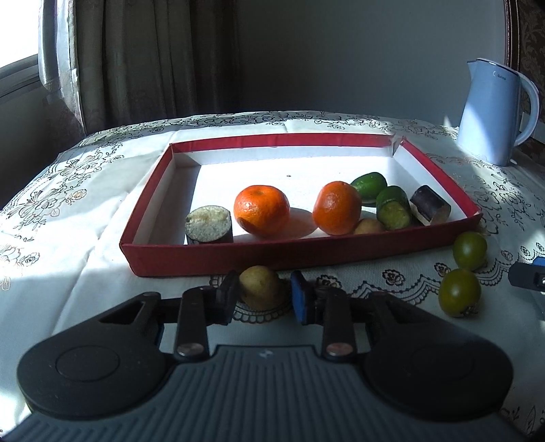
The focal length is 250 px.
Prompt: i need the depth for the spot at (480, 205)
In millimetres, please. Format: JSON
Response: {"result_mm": 249}

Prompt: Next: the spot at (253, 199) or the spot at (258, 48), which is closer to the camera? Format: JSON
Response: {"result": "spot at (253, 199)"}

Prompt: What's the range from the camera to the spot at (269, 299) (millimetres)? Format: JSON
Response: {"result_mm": 138}

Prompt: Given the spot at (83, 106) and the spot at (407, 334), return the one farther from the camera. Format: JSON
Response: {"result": "spot at (83, 106)"}

